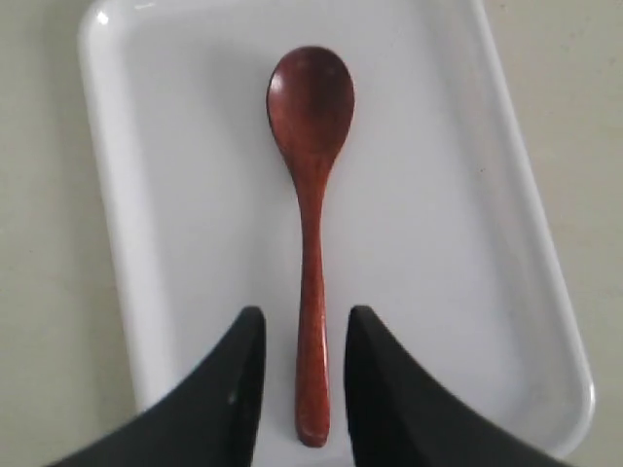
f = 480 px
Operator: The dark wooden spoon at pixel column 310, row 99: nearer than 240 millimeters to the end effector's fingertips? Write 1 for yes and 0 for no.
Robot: 1
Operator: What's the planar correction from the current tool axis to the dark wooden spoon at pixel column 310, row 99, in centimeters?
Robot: right by 0.2 centimeters, then up by 4.4 centimeters
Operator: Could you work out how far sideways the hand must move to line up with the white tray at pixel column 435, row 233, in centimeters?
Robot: right by 6.2 centimeters
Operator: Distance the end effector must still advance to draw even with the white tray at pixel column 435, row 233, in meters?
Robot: approximately 0.109 meters
